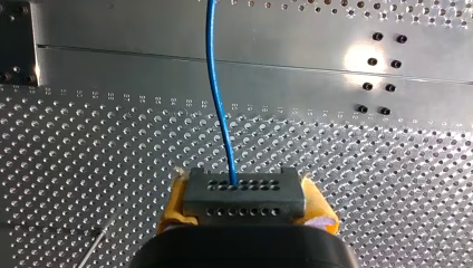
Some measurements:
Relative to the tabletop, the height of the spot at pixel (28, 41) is 0.0 cm.
